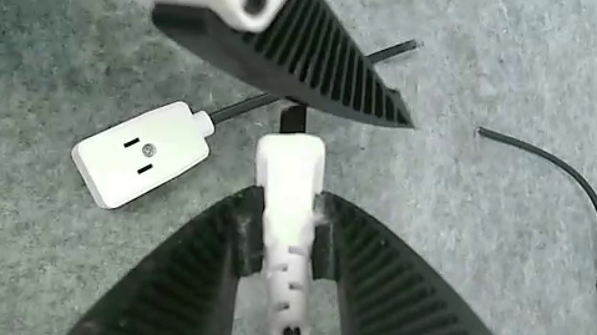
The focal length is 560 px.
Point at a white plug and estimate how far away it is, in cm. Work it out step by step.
Position in the image: (143, 152)
Endpoints: (85, 181), (210, 119)
Span in pixels = √((210 − 85)² + (181 − 119)²) = 140 px
True span ≈ 5.8 cm
Depth = focal length × true span / span in pixels = 560 × 5.8 / 140 = 23.2 cm
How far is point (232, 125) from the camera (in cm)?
26.9
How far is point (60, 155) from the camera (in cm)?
23.3
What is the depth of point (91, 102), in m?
0.240
